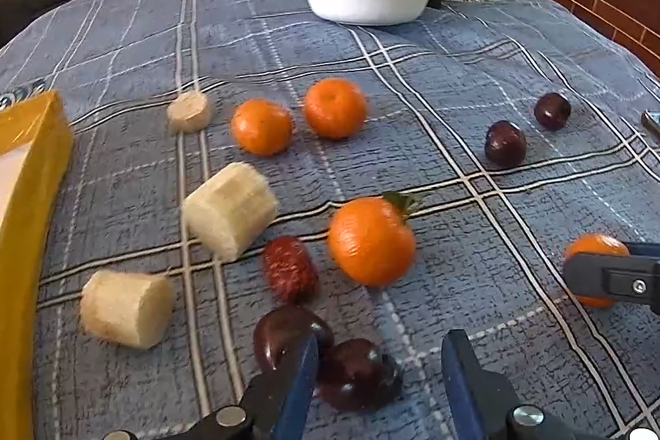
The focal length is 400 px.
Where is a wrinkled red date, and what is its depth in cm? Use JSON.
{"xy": [289, 271], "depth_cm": 15.5}
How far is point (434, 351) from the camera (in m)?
0.151
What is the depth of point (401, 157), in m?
0.227
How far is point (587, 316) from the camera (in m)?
0.166
